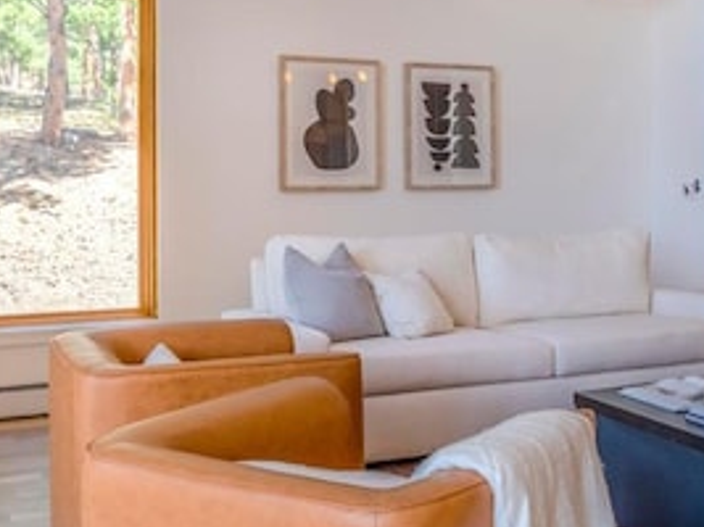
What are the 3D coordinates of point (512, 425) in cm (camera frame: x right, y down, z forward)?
(30, 30, 173)

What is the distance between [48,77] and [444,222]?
7.54ft

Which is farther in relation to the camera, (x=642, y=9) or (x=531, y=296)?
(x=642, y=9)

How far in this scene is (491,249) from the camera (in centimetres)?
468

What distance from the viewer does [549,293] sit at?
15.2ft

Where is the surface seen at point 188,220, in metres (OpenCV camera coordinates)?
(-0.85, -0.24, 5.15)

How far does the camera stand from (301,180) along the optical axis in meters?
5.32

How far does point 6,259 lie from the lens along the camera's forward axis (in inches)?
197

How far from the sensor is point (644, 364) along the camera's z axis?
4223 mm

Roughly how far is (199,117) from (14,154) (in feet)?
3.01

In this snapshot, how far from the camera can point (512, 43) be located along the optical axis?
5689mm

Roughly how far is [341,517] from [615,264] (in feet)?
11.9

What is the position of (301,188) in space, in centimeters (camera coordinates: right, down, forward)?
(-26, -42, 532)

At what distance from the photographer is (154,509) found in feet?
5.47

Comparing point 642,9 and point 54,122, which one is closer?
point 54,122

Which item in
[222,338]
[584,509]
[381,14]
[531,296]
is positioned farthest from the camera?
[381,14]

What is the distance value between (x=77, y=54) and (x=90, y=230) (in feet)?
3.01

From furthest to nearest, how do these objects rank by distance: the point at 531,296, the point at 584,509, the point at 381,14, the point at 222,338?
the point at 381,14 → the point at 531,296 → the point at 222,338 → the point at 584,509

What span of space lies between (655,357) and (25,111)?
3351 mm

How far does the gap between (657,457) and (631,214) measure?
10.7 feet

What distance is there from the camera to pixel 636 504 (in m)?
3.12

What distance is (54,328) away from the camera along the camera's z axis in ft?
16.3

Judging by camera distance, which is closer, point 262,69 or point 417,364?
point 417,364
